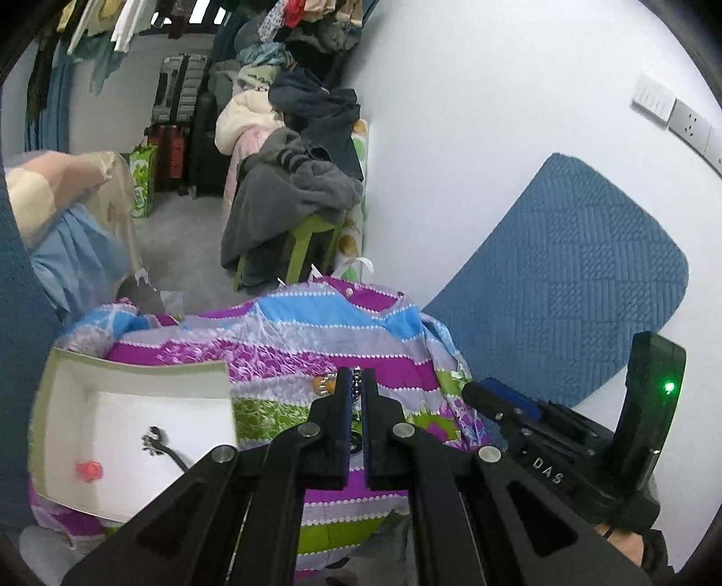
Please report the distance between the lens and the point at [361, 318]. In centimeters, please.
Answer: Depth: 52.8 cm.
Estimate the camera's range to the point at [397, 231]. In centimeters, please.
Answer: 83.5 cm or so.
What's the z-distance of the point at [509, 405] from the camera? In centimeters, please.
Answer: Depth: 16.6 cm.
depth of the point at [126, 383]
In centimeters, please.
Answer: That's 24.9 cm.
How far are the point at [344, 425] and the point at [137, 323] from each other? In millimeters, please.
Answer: About 464 mm.
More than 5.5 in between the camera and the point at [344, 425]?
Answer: No.
